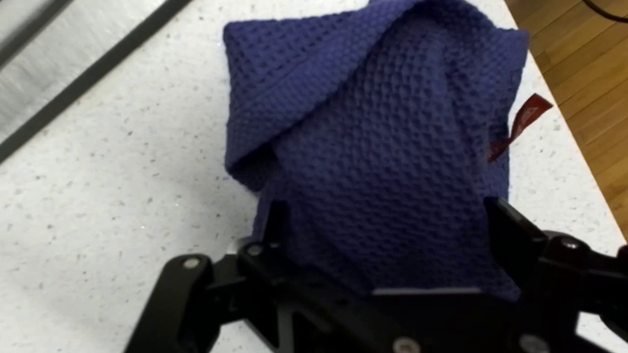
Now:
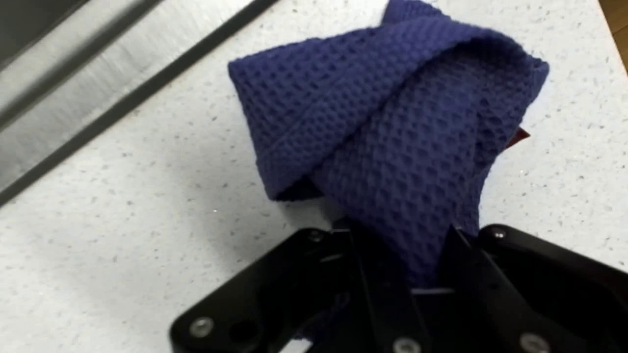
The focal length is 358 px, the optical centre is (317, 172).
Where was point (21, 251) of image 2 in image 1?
out of view
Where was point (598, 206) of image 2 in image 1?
[522, 190]
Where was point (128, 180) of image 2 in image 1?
[45, 203]
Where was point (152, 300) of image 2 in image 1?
[88, 324]
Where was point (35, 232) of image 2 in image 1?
out of view
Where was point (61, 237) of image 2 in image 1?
out of view
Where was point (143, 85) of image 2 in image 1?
[46, 103]
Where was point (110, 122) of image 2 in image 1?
[16, 144]
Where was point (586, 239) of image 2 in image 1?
hidden
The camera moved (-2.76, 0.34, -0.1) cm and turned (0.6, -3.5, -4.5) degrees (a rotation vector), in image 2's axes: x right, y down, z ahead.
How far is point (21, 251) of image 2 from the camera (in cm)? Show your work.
Match in image 1: out of view, so can't triangulate
Depth ≈ 20.6 cm
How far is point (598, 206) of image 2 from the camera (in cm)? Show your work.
Match in image 1: (522, 190)
Lens distortion: small
With the camera's turn undone = (522, 190) rotated by (-0.6, 3.5, 4.5) degrees = (550, 212)
Disparity in x = 550 - 598 = -48 px
Pixels from centre = 550 - 317 = 233 px
Depth = (focal length · move right - pixels from centre · move ahead) / disparity = (358 · (-2.76) - 233 · (-0.1)) / (-48) = (-988.08 - (-23.3)) / (-48) = -964.78 / (-48) = 20.1 cm
